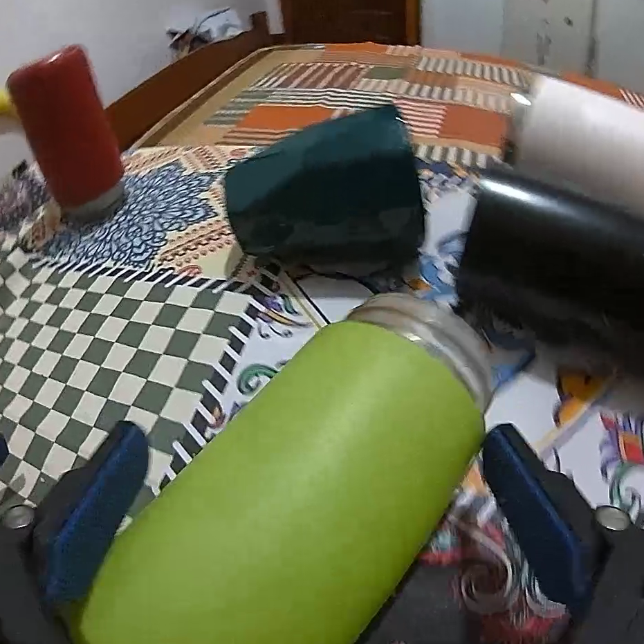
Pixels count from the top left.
- Coming at the white cup seen at (637, 160) from the same side as the dark green cup seen at (333, 195): is that the right or left in the camera image?
- Left.
- Sweeping your gaze from the left side of the picture, which of the white cup seen at (637, 160) or the dark green cup seen at (333, 195) would you notice earlier?
- The dark green cup.
- If the image were rotated 180 degrees in its own plane, which side of the lime-green cup seen at (284, 520) would the black bottle seen at (637, 285) be on, right or left?
- Left.
- Starting at the black bottle seen at (637, 285) in the picture, which direction, right or left, leads horizontally to the lime-green cup seen at (284, 520)?
- Left.
